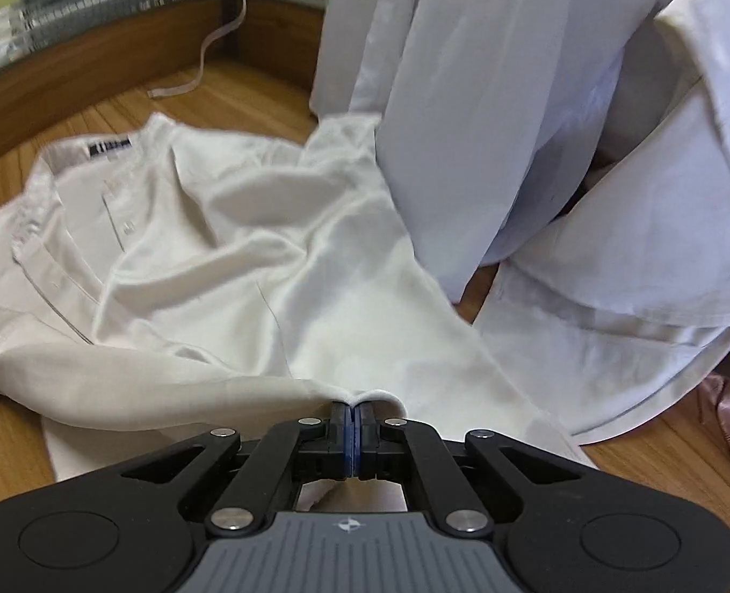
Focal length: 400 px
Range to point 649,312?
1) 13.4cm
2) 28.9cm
2

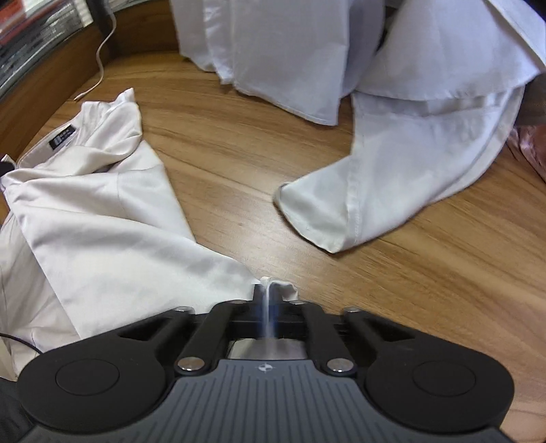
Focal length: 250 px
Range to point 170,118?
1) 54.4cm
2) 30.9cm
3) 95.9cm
2

